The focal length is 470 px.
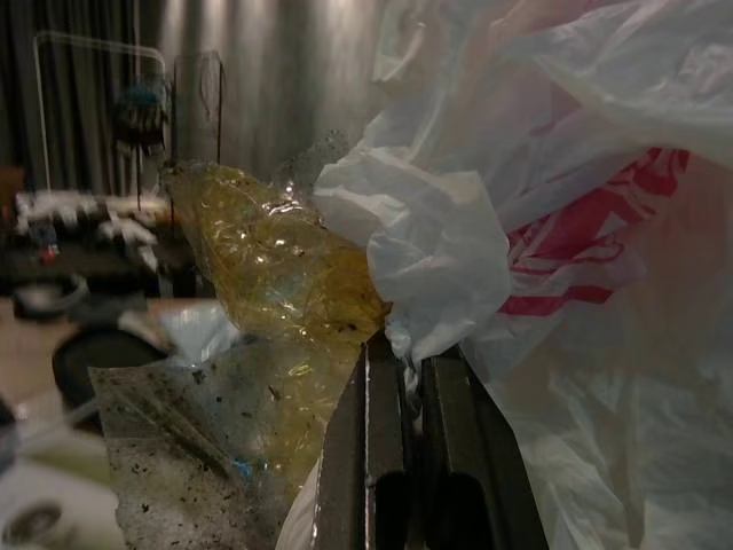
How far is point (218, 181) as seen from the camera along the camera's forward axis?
0.128 metres

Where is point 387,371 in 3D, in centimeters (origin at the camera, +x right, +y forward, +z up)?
(0.4, 8.2, -1.7)

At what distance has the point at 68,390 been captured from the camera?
340 millimetres

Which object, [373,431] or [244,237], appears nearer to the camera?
[373,431]

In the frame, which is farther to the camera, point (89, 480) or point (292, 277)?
point (89, 480)

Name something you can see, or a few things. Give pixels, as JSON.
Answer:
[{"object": "yellowish clear wrapper", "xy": [263, 276]}]

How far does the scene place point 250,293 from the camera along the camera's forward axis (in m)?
0.120

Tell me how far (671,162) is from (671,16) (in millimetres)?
26

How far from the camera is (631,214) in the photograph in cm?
9.7

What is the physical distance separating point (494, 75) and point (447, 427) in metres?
0.066

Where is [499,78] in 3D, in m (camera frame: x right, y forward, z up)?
(0.026, 0.090, 0.038)

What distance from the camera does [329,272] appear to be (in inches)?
4.47

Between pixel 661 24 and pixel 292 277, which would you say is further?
pixel 292 277

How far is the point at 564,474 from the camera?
0.109 metres

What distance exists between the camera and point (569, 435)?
113mm

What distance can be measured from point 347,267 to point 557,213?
4.8cm

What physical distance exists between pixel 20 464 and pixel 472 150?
1.047 feet

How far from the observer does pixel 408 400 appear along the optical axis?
0.082 meters
